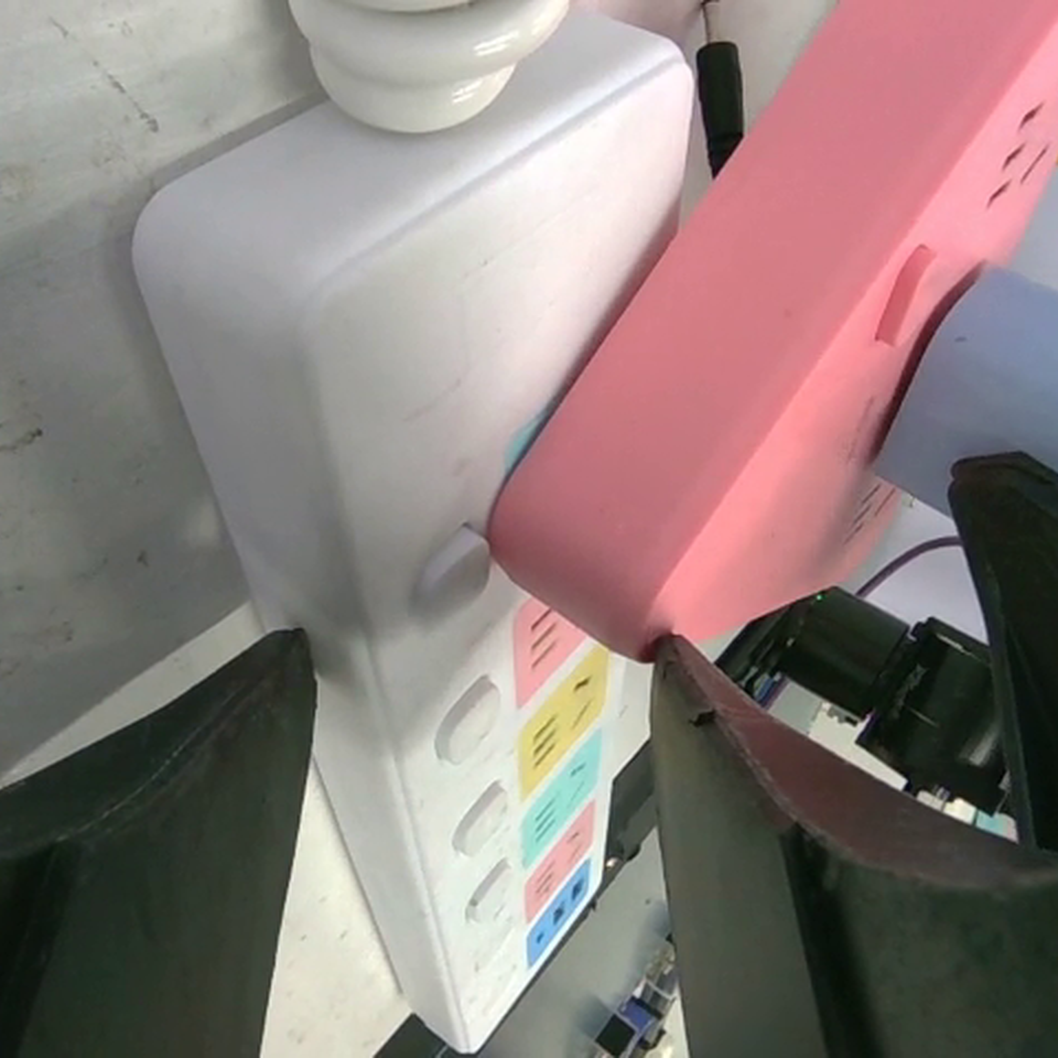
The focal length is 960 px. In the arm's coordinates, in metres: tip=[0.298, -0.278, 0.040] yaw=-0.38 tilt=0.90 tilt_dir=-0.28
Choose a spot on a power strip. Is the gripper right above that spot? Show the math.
Power strip: at (386, 276)
Where the gripper would land: (444, 628)
Error right in the picture ≈ -0.006 m
Error up in the picture ≈ 0.066 m
Picture right, in the arm's axes = (cos(yaw), sin(yaw)) = (cos(-0.38), sin(-0.38)) = (0.929, -0.371)
Picture up, in the arm's axes = (-sin(yaw), cos(yaw)) = (0.371, 0.929)
Move = error right * picture right + error up * picture up = -0.006 * (0.929, -0.371) + 0.066 * (0.371, 0.929) = (0.019, 0.064) m
Target = tip + move = (0.298, -0.278) + (0.019, 0.064) = (0.317, -0.214) m
Distance to move = sqrt(0.019^2 + 0.064^2) = 0.067 m
Lined up (within 0.02 m)? 0.067 >= 0.02, so no
